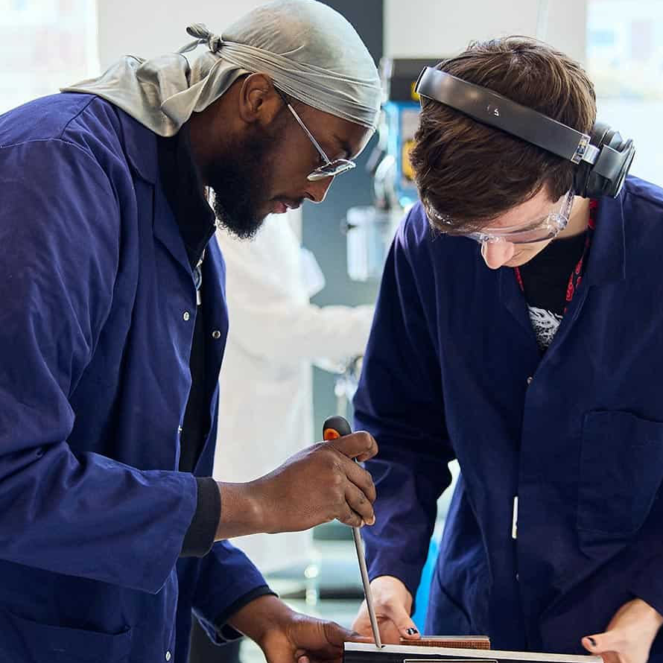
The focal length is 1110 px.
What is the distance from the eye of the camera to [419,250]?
148 centimetres

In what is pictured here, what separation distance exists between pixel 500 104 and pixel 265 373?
1722 millimetres

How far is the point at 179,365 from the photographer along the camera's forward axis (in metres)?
1.23

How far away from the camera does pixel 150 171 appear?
1.21 metres

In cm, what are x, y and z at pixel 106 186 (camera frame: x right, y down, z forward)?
(-23, -14, 112)

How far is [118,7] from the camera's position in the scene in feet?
11.2

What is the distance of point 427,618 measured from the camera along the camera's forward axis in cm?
154

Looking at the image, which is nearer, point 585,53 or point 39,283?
point 39,283

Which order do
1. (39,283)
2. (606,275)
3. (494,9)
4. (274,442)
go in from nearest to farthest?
(39,283) → (606,275) → (274,442) → (494,9)

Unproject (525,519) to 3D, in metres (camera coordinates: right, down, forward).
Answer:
(0.24, 0.23, 1.36)

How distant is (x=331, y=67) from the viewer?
1.29 meters

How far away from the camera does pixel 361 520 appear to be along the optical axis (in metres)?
1.20

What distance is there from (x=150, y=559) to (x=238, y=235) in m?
0.49

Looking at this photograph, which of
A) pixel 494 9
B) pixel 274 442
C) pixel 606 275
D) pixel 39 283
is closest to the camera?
pixel 39 283

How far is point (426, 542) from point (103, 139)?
2.27 ft

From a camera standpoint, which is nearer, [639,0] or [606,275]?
[606,275]

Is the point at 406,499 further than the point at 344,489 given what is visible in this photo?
Yes

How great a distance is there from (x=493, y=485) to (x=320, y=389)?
227cm

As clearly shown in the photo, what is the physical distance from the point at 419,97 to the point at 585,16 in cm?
233

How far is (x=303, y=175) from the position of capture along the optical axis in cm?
135

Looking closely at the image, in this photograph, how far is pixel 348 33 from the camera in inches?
52.8

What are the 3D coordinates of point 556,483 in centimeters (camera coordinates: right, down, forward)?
(28, 19, 135)

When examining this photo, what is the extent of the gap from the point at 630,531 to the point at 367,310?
152 centimetres
